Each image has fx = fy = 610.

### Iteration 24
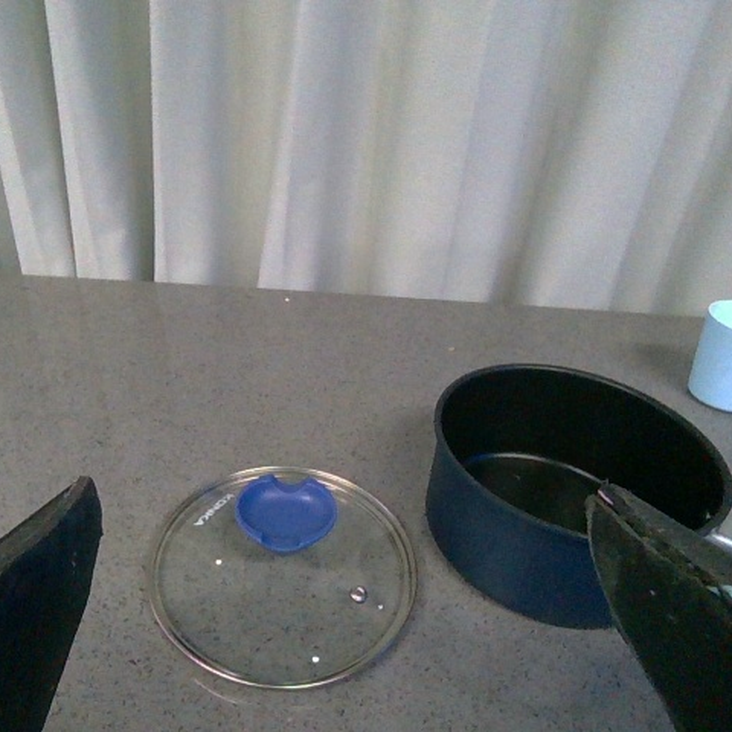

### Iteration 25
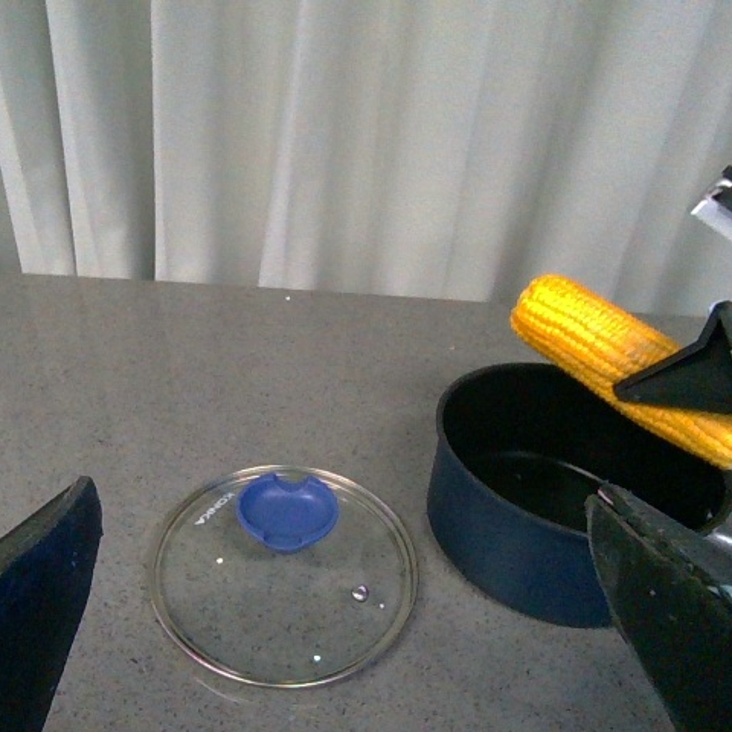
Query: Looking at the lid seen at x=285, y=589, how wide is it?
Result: The lid seen at x=285, y=589: about 167 millimeters.
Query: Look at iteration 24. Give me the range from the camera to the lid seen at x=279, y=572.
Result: Estimated at 383 millimeters.
